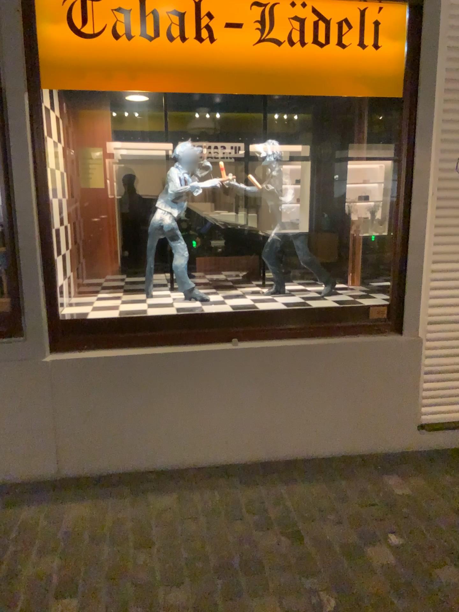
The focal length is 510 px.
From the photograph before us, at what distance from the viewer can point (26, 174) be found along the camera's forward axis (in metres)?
2.28

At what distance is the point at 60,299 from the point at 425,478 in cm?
209

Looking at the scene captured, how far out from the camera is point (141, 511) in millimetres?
2307

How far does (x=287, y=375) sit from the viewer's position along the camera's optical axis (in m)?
2.68

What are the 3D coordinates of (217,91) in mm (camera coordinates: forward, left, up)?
(2449, 53, 1002)

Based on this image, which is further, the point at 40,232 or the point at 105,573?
the point at 40,232

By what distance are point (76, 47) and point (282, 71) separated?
0.97m

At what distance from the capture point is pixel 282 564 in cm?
201

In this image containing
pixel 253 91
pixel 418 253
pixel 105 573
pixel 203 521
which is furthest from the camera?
pixel 418 253

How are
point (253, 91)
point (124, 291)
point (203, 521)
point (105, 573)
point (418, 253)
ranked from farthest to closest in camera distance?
point (124, 291), point (418, 253), point (253, 91), point (203, 521), point (105, 573)

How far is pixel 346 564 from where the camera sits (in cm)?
201

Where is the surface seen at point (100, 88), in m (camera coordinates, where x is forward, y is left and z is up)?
(2.36, 0.59, 0.98)

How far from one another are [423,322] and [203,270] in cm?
161

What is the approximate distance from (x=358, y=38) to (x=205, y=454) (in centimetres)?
225

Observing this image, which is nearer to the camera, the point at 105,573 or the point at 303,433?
the point at 105,573

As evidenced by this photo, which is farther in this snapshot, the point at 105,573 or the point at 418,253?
the point at 418,253

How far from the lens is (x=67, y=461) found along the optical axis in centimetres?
256

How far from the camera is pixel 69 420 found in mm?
2525

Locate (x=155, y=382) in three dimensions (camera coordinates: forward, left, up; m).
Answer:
(2.56, 0.37, -0.42)

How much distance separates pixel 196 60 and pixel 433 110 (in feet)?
3.96

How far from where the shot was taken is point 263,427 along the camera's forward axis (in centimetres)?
272

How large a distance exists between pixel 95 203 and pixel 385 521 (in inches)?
79.0

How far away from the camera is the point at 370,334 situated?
2.74 metres
